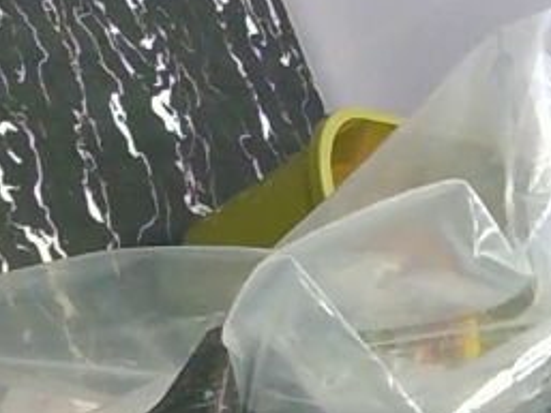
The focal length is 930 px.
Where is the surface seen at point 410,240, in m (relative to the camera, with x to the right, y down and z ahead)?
(0.021, 0.005, 0.142)

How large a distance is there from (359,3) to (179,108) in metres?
0.297

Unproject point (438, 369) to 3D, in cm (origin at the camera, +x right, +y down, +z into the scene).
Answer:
(2.3, 2.3, 13.1)

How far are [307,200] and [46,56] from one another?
231 mm

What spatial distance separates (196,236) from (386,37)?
39.8cm

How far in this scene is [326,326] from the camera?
0.130m

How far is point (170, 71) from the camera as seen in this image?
0.749 metres

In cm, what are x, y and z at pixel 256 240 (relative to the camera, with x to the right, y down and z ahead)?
(-1.2, 2.1, 57.1)

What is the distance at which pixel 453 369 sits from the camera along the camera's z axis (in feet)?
0.433

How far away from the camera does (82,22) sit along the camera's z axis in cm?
69.2

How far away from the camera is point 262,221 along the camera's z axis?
0.571 meters

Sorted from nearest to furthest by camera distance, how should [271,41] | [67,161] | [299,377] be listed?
[299,377], [67,161], [271,41]

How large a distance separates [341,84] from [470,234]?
836mm

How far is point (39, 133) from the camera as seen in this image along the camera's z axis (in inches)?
24.08

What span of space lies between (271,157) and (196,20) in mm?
135

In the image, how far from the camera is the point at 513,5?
861mm

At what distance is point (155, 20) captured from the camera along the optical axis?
2.503 ft

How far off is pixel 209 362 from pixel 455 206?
47 mm

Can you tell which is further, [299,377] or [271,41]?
[271,41]

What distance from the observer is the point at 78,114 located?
64.9 cm

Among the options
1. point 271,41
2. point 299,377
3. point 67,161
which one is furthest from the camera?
point 271,41
